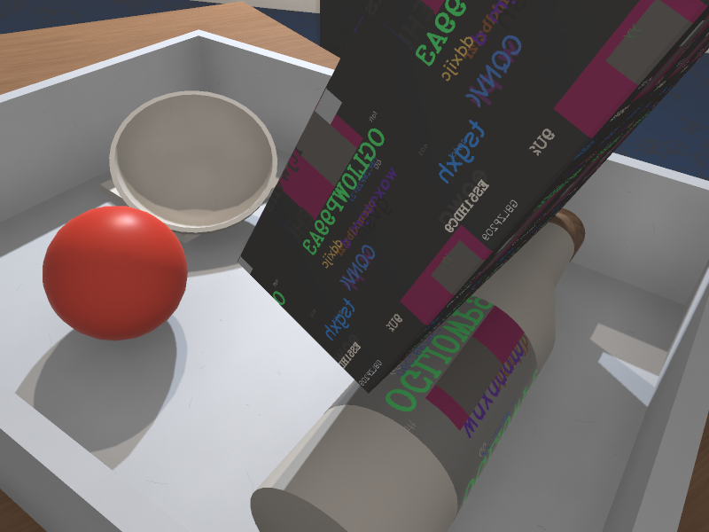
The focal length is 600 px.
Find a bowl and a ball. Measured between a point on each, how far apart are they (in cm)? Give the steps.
Bowl: pixel (193, 161), depth ~ 39.8 cm
Ball: pixel (114, 273), depth ~ 26.7 cm
Offset across the image ~ 7.2 cm
Depth offset = 39.8 - 26.7 = 13.1 cm
Distance = sqrt(offset across the image**2 + depth offset**2) = sqrt(7.2**2 + 13.1**2) = 14.9 cm
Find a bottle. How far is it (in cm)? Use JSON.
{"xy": [427, 410], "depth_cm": 20.8}
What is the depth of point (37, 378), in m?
0.287
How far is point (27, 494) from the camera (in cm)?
21.4
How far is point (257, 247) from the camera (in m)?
0.182
